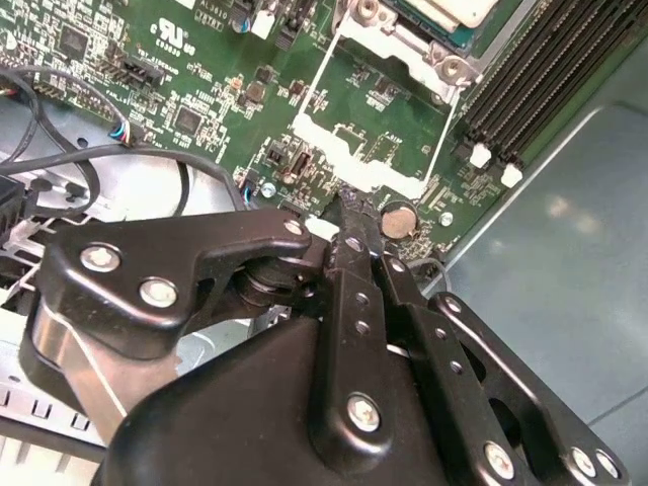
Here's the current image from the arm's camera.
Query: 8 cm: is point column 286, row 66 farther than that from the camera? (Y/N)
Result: Y
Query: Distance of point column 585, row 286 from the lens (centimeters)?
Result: 15 cm
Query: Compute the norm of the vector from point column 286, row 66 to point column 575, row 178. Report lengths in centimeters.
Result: 14 cm
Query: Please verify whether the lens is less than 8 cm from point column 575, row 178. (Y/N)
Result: N
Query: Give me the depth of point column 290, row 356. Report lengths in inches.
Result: 3 in
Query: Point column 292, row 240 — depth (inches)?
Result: 4 in
